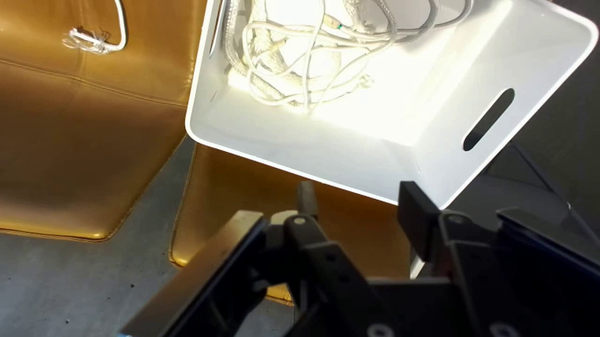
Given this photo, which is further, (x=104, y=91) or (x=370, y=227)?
(x=104, y=91)

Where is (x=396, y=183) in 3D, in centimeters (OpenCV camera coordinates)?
(14.6, 2.3, 52.0)

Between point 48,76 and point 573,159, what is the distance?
1831 millimetres

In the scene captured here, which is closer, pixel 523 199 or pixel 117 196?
pixel 117 196

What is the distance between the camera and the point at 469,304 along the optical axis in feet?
0.247

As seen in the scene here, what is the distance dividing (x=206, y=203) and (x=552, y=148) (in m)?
1.526

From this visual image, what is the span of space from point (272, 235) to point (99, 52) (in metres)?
0.573

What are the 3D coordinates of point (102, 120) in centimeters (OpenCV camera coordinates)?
(-30.2, -7.5, 52.9)

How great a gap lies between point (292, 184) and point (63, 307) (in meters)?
0.371

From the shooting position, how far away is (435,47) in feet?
1.666

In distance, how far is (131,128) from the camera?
525 millimetres

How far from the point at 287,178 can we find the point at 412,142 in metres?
0.227

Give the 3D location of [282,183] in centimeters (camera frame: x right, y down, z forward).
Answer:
(-2.8, 2.5, 58.4)

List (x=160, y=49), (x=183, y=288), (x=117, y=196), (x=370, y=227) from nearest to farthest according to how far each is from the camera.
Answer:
(x=183, y=288), (x=370, y=227), (x=117, y=196), (x=160, y=49)

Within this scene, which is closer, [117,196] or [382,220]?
[382,220]

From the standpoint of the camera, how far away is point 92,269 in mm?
521

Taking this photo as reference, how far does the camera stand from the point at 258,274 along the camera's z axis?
0.103 metres

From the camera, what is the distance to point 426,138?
22.65 inches

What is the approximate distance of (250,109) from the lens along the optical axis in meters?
0.543

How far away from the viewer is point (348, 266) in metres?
0.093

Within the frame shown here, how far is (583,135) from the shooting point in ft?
4.612

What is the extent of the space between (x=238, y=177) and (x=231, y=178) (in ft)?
0.039

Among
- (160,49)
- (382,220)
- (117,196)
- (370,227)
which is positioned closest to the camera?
(382,220)
